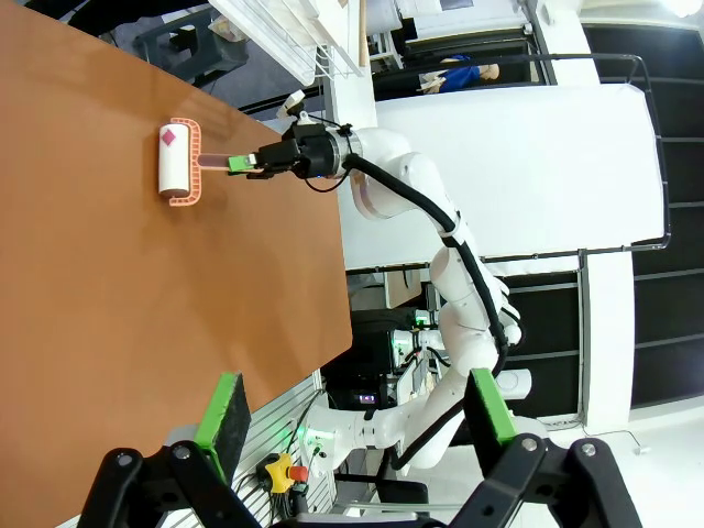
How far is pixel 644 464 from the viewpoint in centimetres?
230.3

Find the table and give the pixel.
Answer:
(89, 276)

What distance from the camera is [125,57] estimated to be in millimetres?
443

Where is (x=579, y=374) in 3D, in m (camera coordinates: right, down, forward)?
(2.066, 0.950, 3.135)

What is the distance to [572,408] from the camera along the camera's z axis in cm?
316.4

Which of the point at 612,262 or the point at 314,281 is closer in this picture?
the point at 314,281

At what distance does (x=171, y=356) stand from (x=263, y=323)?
0.27 m

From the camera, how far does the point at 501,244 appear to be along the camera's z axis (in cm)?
176.3

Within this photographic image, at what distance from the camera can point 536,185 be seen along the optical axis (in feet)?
5.51

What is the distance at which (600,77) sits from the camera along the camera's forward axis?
8.975 feet

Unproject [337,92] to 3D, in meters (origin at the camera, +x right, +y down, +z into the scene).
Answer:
(-0.047, -0.571, 1.202)

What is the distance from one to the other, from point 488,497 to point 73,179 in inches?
19.07

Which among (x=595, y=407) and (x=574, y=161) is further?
(x=595, y=407)

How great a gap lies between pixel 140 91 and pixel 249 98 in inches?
70.93

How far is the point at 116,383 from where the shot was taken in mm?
412

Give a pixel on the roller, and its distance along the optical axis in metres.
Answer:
(172, 164), 0.507 metres

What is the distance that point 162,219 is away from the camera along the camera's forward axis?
1.717 ft

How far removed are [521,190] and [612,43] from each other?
101.60 inches

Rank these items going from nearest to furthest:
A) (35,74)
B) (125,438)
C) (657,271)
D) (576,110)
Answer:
(35,74), (125,438), (576,110), (657,271)
